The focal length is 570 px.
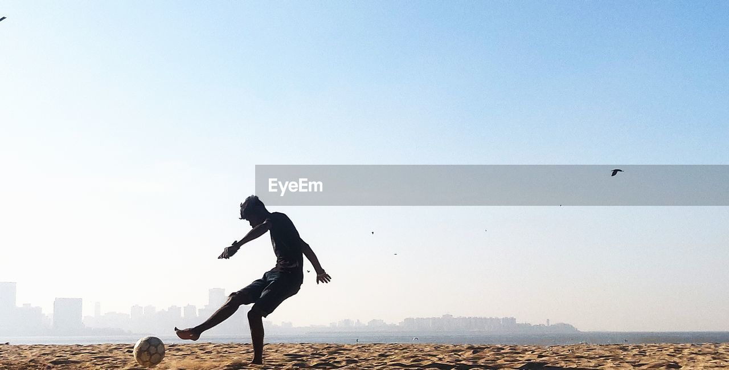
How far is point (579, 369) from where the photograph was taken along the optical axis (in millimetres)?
8297

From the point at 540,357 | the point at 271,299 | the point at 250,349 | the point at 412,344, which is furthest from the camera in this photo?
the point at 412,344

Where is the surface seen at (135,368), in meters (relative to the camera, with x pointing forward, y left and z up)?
(8.14, 3.27, -2.63)

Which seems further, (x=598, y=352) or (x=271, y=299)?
(x=598, y=352)

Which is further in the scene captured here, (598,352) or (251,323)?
(598,352)

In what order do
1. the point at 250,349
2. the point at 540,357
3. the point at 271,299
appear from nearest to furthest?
the point at 271,299 → the point at 540,357 → the point at 250,349

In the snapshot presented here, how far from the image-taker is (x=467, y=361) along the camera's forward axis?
9.22 m

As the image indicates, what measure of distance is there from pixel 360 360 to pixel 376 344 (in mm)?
5027

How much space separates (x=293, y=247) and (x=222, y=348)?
5.22 m

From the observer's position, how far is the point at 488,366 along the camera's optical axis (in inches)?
337

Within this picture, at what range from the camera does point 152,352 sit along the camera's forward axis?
7.85 meters

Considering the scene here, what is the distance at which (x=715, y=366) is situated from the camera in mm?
8797

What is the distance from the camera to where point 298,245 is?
8.31m

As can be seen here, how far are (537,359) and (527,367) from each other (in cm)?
116

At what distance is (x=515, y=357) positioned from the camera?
9953mm

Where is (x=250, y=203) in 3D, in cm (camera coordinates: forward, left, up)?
(849, 171, -27)

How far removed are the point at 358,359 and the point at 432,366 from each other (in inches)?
63.7

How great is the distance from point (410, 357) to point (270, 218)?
3.71 meters

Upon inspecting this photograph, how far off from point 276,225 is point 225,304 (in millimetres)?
1312

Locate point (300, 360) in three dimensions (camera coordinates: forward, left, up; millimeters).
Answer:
(9508, 1062, -2925)

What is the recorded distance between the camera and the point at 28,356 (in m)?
10.7

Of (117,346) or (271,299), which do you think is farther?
(117,346)

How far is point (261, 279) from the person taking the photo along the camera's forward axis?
8227 mm
